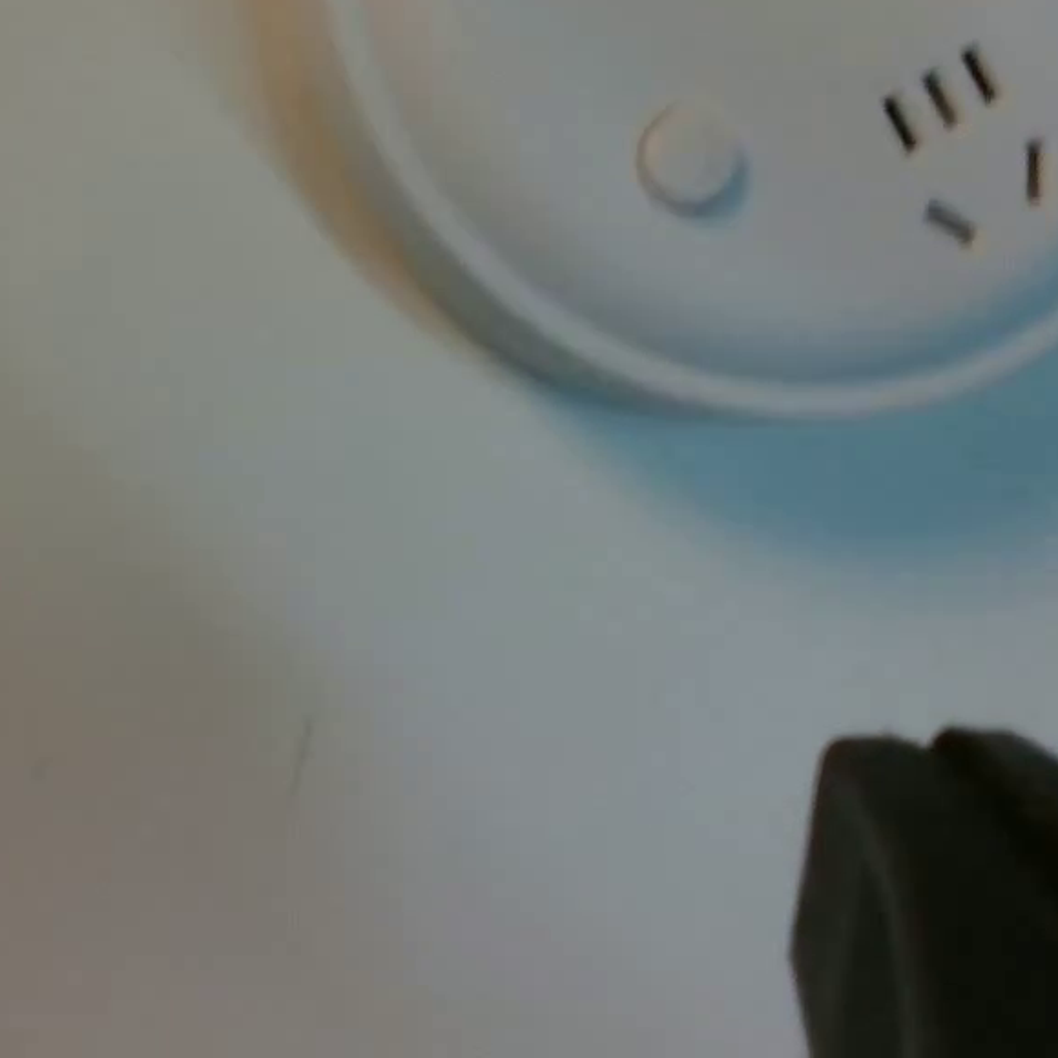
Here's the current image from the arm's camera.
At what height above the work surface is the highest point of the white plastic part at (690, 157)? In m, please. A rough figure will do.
0.03
